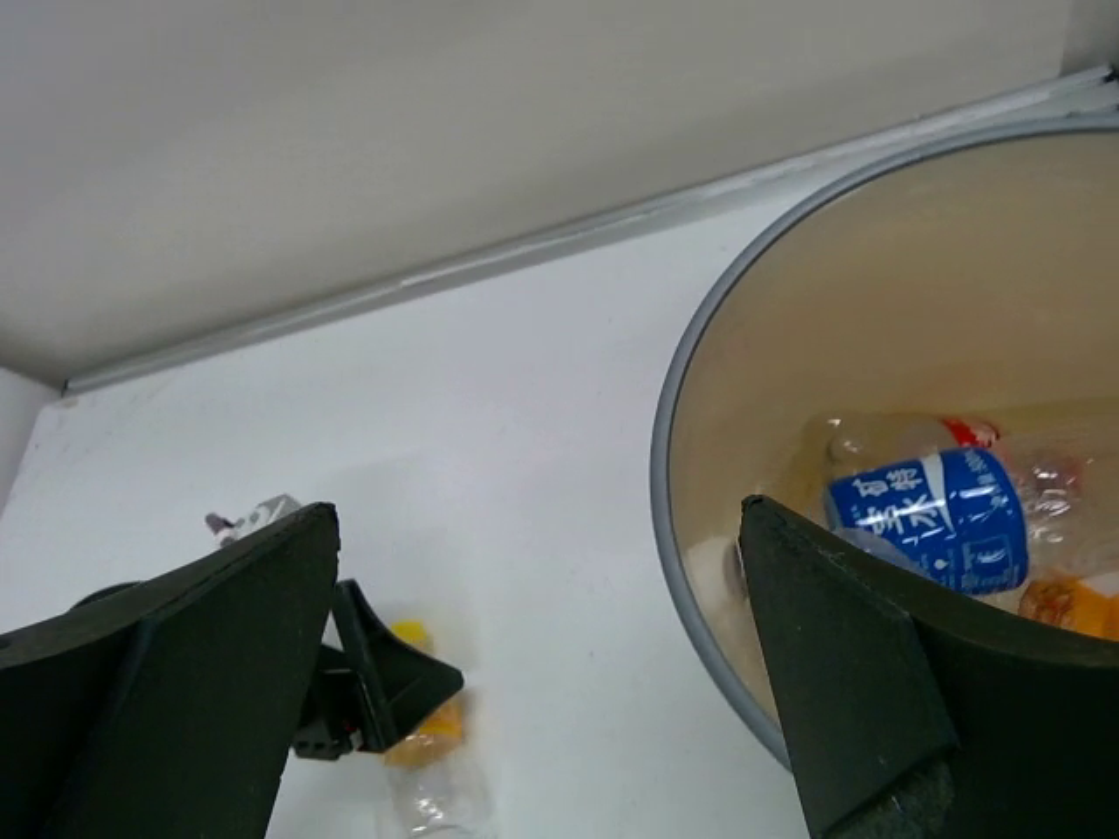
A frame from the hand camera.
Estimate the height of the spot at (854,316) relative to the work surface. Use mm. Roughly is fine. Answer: 183 mm
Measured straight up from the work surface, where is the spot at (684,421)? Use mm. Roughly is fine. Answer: 240 mm
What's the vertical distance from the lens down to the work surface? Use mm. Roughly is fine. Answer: 460 mm
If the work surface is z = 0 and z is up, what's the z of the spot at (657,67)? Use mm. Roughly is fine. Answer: 113 mm
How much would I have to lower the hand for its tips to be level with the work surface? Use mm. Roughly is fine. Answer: 330 mm
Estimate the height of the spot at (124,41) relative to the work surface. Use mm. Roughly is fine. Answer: 282 mm
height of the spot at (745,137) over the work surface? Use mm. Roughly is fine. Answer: 25 mm
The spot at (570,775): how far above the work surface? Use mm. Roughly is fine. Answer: 0 mm
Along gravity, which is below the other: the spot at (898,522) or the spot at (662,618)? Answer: The spot at (662,618)
